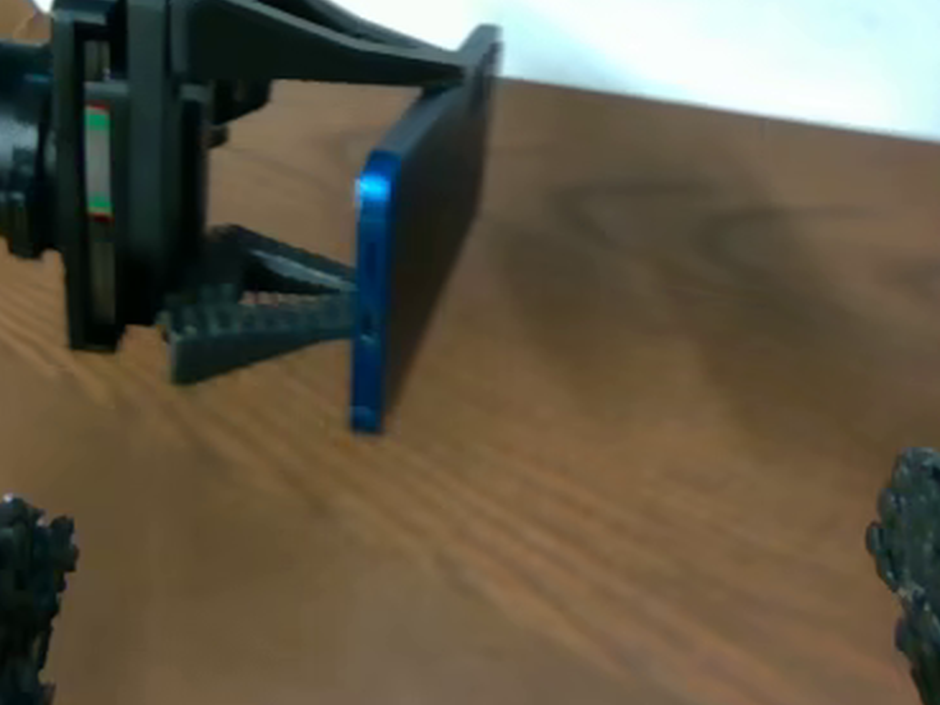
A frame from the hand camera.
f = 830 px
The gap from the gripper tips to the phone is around 11.7 cm.
